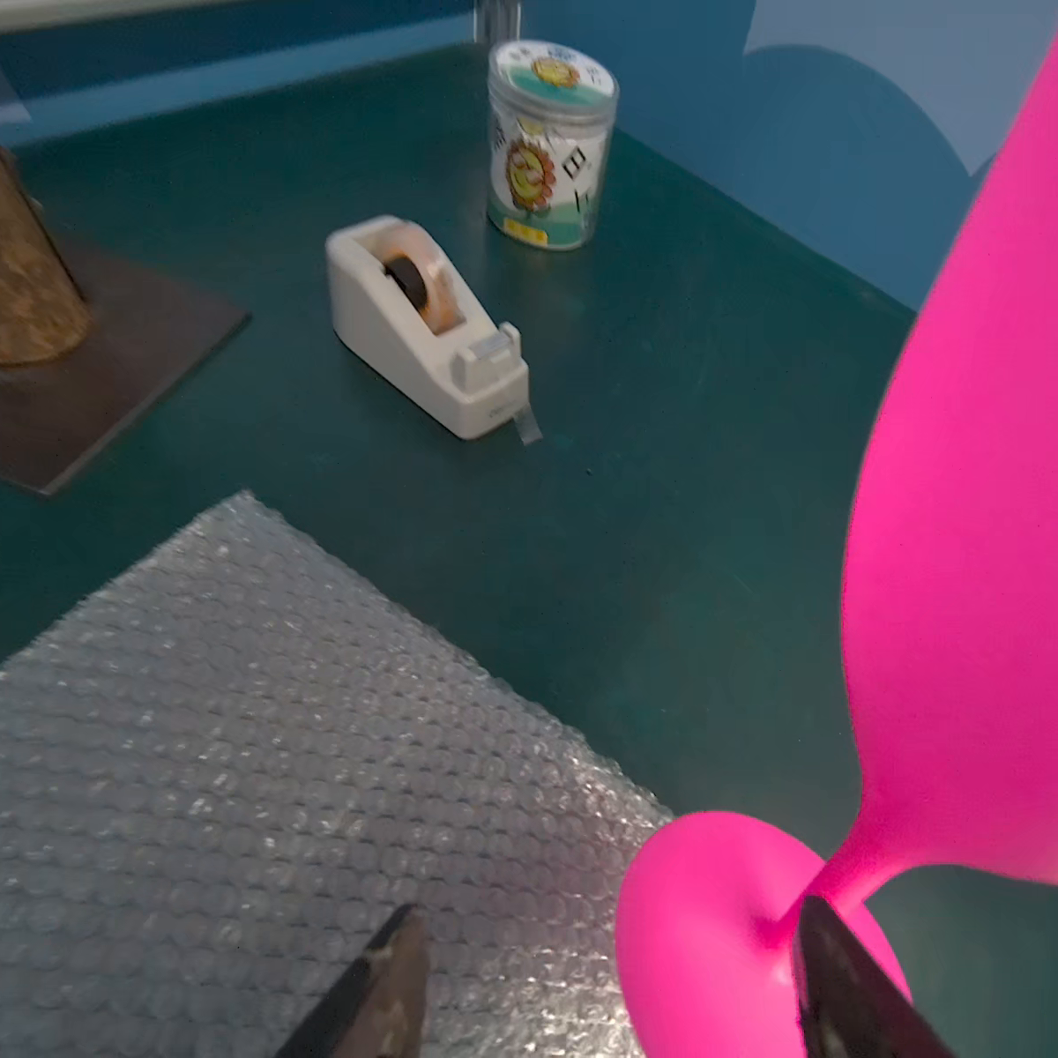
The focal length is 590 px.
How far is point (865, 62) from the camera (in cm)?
42.7
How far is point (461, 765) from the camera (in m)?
0.223
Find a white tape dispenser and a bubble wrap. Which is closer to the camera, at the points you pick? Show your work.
White tape dispenser: pixel (413, 324), depth ≈ 28.8 cm
Bubble wrap: pixel (108, 865), depth ≈ 18.7 cm
Depths: 18.7 < 28.8
Closer to the camera: bubble wrap
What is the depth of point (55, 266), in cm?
27.0
